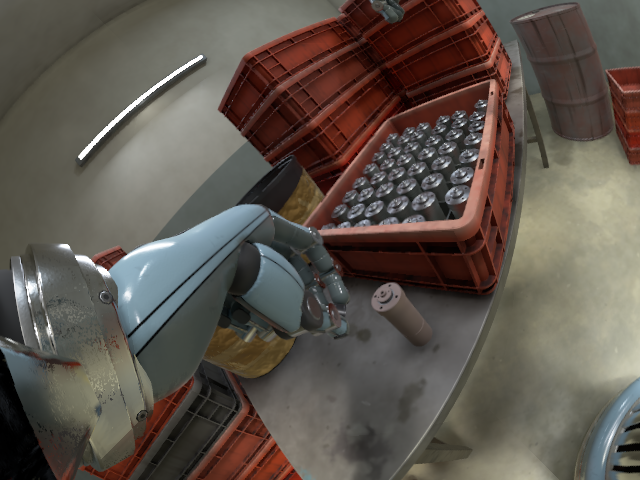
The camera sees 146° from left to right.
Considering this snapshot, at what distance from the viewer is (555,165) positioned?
1055 mm

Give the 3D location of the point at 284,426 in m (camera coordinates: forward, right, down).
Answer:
(0.289, -0.051, 0.268)

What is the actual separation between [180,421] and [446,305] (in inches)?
19.56

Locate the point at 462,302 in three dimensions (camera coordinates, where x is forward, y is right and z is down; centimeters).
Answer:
(25.9, 16.9, 7.4)

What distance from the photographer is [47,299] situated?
0.026 metres

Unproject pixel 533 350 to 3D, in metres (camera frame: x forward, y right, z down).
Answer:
(0.659, 0.834, 0.432)

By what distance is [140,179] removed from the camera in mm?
1348

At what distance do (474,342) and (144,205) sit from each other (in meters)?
1.799

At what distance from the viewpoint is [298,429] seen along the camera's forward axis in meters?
0.272

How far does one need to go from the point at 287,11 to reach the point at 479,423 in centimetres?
341.1

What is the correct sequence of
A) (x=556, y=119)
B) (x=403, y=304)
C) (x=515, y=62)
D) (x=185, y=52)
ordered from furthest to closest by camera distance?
(x=185, y=52)
(x=556, y=119)
(x=515, y=62)
(x=403, y=304)

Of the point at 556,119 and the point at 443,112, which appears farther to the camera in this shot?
the point at 556,119

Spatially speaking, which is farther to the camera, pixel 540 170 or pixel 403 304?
pixel 540 170

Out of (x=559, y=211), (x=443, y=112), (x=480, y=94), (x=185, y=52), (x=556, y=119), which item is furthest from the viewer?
(x=185, y=52)

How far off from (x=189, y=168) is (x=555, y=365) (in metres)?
2.246

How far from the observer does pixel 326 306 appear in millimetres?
161

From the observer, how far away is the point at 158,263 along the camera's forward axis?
6.1cm

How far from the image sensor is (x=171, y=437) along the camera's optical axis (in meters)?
0.317

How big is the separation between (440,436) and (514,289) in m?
0.716

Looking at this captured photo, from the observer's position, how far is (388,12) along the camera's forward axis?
0.688 ft

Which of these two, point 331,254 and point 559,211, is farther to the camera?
point 559,211

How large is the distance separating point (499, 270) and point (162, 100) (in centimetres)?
204.6

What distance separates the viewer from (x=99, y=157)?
116.5 centimetres
